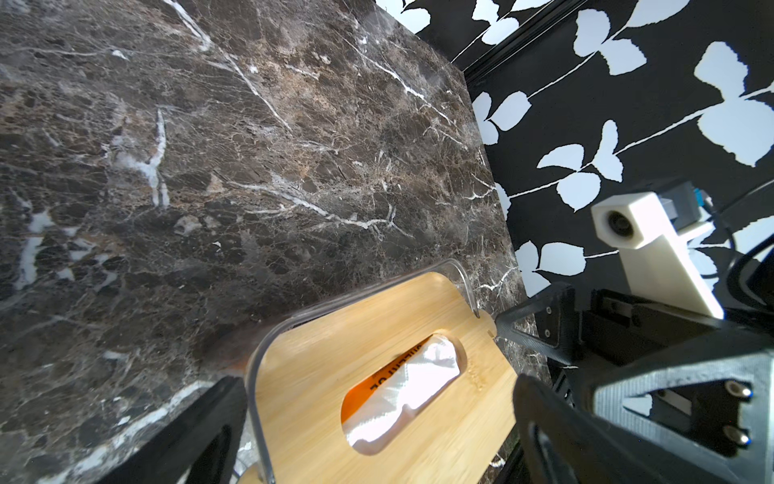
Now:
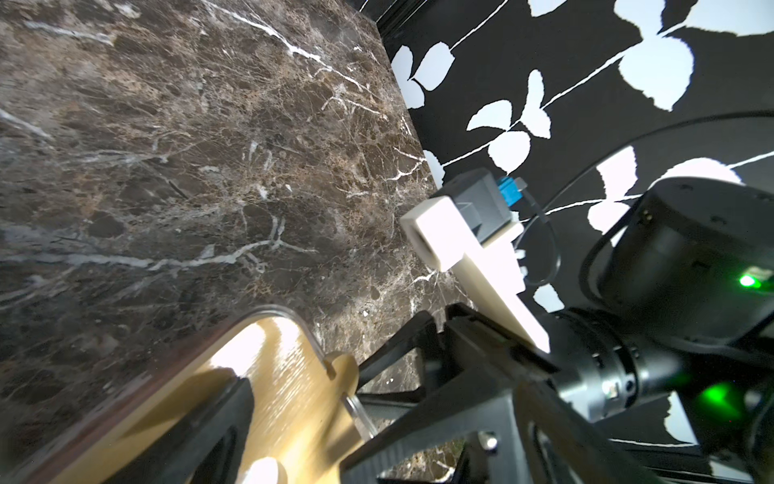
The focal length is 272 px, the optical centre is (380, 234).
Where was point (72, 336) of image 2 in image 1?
[293, 244]
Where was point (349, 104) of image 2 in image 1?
[441, 133]
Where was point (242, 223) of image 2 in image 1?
[372, 203]
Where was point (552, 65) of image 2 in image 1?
[628, 117]
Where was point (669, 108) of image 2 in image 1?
[752, 164]
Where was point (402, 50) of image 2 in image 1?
[482, 95]
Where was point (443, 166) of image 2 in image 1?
[509, 197]
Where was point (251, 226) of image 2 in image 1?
[377, 207]
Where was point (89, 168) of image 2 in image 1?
[304, 150]
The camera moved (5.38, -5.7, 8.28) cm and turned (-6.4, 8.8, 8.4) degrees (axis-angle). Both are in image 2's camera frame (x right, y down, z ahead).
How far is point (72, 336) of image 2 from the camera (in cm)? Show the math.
In image 1: (293, 244)
Lens distortion: small
Without the rotation = (293, 244) rotated by (6.4, -8.8, -8.4) degrees = (245, 230)
Shift in x = 245 - 72 = 173 px
Pixels from centre = 245 - 380 = -135 px
Depth = (focal length * move right - pixels from centre * move ahead) / shift = (272 * 5.38 - (-135) * 8.28) / 173 = (1463.36 - (-1117.8)) / 173 = 2581.16 / 173 = 14.9 cm
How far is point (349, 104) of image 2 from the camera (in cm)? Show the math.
In image 1: (441, 133)
Lens distortion: small, but non-square pixels can throw off triangulation
Depth by eye ≈ 41.9 cm
